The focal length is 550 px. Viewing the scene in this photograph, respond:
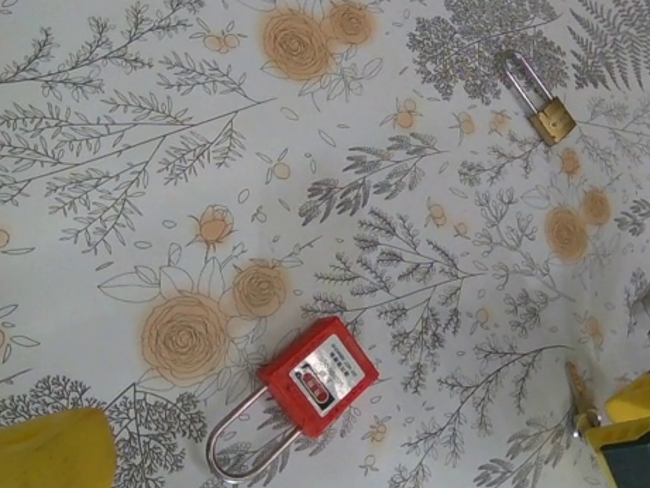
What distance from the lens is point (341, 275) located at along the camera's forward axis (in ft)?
0.98

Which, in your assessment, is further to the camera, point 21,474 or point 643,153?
point 643,153

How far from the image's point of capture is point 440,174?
1.110ft

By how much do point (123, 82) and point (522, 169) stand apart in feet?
0.83

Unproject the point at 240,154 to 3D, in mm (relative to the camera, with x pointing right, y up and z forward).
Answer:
(-44, 47, 291)

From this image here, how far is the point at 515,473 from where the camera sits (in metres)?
0.32

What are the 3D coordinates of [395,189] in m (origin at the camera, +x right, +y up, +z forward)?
(0.042, 0.032, 0.323)

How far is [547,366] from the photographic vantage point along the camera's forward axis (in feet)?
1.12

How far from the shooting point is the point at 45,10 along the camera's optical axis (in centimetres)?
26.7

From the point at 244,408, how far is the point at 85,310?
0.275 ft

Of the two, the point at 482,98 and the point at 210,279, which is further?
the point at 482,98

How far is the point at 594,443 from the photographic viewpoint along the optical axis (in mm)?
302

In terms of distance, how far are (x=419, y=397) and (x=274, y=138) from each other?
0.534 ft

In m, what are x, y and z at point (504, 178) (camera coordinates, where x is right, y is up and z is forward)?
(0.120, 0.044, 0.357)

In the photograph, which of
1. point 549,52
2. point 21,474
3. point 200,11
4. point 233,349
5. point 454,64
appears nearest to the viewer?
point 21,474

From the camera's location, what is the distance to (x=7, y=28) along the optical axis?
25.9 cm

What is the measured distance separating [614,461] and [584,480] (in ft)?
0.20

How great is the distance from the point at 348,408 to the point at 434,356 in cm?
6.0

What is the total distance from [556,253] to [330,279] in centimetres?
16.9

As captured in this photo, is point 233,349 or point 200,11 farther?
point 200,11

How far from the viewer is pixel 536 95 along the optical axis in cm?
38.4

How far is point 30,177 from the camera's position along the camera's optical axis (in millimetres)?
251

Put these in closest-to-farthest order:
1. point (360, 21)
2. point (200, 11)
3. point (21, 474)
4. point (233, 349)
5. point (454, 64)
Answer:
point (21, 474), point (233, 349), point (200, 11), point (360, 21), point (454, 64)
